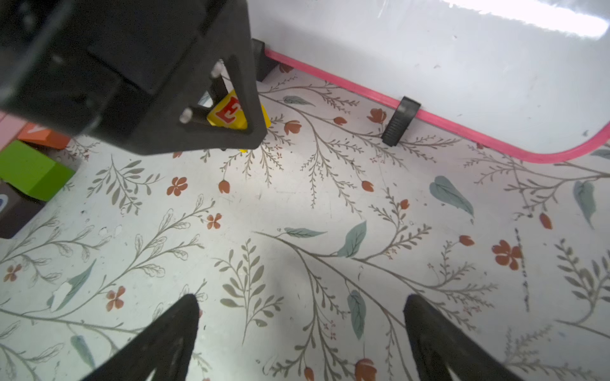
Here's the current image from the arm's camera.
The depth of point (x=255, y=100) is 11.6 cm.
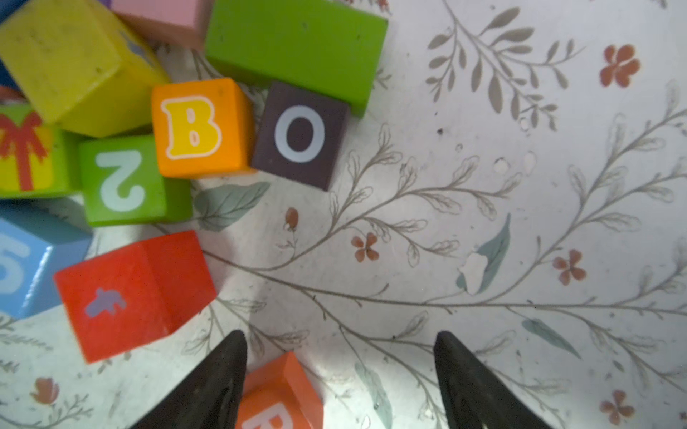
The depth of point (x=344, y=283) is 10.0 cm.
